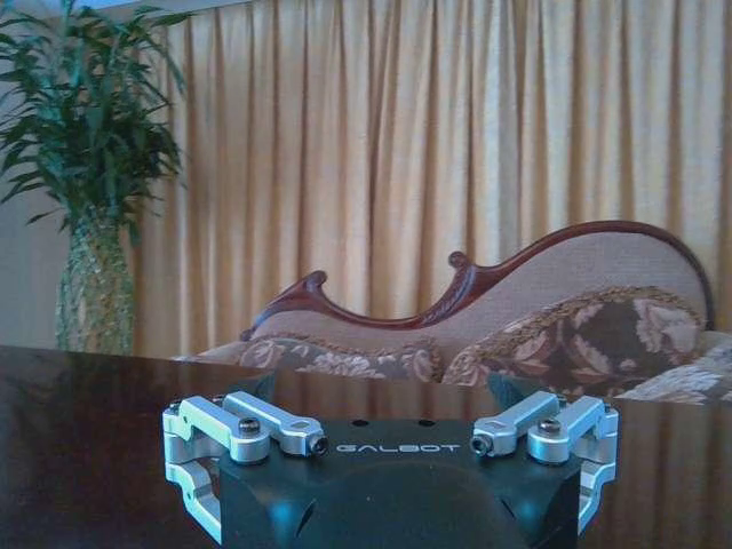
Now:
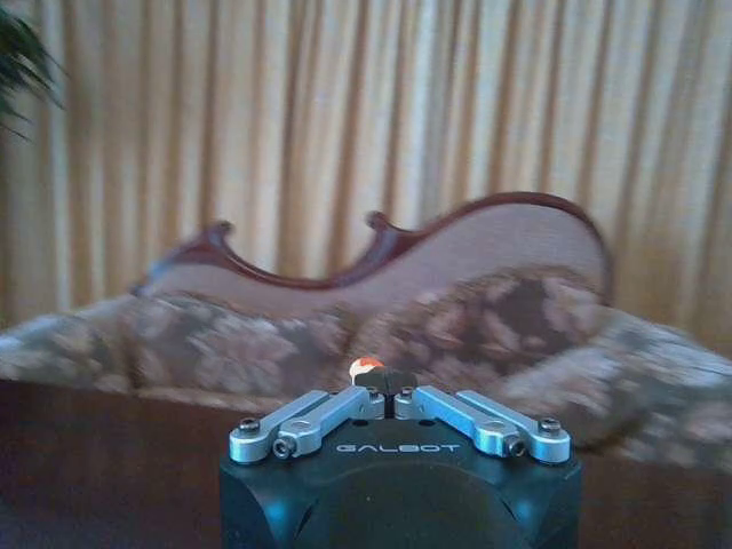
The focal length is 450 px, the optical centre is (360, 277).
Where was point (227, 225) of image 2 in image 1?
[322, 274]
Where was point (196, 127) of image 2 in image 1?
[292, 195]
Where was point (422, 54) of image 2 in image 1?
[491, 108]
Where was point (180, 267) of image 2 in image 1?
[282, 313]
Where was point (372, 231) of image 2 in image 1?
[454, 270]
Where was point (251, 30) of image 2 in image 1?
[336, 108]
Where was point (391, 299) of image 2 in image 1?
[477, 332]
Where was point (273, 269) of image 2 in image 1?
[365, 313]
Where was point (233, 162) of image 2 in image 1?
[325, 222]
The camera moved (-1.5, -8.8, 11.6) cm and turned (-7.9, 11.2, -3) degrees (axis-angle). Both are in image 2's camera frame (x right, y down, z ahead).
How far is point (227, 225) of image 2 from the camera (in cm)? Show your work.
Same point in image 1: (322, 274)
Lens distortion: small
Without the rotation = (322, 274) rotated by (7.9, -11.2, 3) degrees = (232, 206)
Shift in y = 206 - 225 = -19 px
Pixels from centre = 206 - 277 = -71 px
Depth = (focal length · move down - pixels from centre · move ahead) / shift = (450 · (-8.8) - (-71) · 11.6) / (-19) = (-3960 - (-823.6)) / (-19) = -3136.4 / (-19) = 165.1 cm
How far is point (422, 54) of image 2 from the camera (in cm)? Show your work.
Same point in image 1: (491, 108)
Lens distortion: small
Without the rotation = (491, 108) rotated by (7.9, -11.2, 3) degrees = (415, 46)
Shift in y = 46 - 54 = -8 px, too small to triangulate
Estimated depth ≈ 192.5 cm
